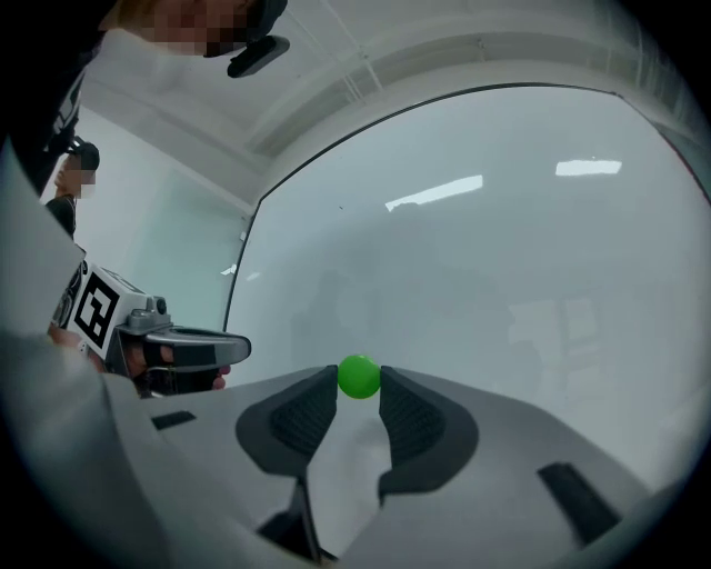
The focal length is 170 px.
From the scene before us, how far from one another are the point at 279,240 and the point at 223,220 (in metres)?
1.494

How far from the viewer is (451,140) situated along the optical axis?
19.0 centimetres

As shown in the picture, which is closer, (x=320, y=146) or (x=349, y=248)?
(x=349, y=248)

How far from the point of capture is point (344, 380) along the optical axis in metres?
0.104

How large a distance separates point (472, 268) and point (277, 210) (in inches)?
18.81

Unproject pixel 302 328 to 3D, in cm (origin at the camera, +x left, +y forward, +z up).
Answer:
(8.2, 24.1, -6.8)

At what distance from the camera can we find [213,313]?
114.9 cm

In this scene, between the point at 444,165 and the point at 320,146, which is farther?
the point at 320,146

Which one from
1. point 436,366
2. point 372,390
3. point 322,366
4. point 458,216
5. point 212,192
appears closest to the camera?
point 372,390

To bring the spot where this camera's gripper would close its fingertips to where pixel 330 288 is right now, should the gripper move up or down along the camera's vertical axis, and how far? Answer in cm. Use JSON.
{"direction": "up", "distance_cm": 4.6}

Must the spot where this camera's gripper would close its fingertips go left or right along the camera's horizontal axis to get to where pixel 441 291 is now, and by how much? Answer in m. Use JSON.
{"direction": "right", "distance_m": 0.090}

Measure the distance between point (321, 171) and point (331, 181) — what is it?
7.7 cm

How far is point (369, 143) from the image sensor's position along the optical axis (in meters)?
0.291

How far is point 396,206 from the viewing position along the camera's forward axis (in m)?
0.212

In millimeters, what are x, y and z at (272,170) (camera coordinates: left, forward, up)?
(1039, 1699, 1384)

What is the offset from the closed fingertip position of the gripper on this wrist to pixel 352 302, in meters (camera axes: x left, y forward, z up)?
(-0.001, 0.100, 0.029)

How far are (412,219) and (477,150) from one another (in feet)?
0.478

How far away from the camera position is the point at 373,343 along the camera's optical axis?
0.177 meters

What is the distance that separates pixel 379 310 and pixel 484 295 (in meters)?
0.108

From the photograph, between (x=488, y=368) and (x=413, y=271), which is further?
(x=413, y=271)

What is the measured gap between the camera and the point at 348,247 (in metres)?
0.236

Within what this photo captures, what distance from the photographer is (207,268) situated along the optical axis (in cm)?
112.7

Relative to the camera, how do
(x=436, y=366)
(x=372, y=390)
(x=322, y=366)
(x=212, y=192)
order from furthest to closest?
(x=212, y=192) → (x=322, y=366) → (x=436, y=366) → (x=372, y=390)

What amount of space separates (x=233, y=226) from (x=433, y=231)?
5.960ft

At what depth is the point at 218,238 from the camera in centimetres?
122.5

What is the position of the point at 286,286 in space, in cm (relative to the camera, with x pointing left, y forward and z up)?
(13.0, 29.2, -0.5)

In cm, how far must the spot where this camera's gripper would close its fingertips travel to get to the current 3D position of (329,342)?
10.9
